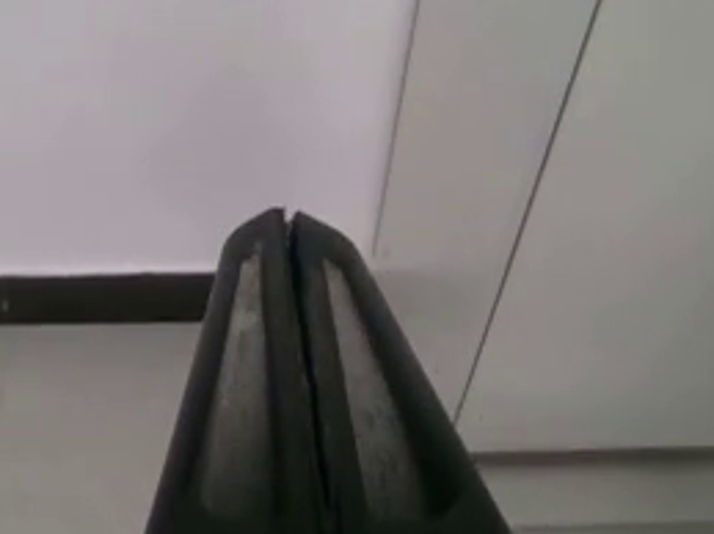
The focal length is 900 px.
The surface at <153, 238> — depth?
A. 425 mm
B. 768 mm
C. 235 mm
B.
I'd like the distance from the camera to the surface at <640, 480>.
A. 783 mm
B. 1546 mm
A.
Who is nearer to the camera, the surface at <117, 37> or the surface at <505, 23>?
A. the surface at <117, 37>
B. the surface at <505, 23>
B.
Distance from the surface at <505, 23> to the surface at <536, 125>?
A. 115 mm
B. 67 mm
B.
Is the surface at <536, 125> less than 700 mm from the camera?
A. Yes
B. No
A.
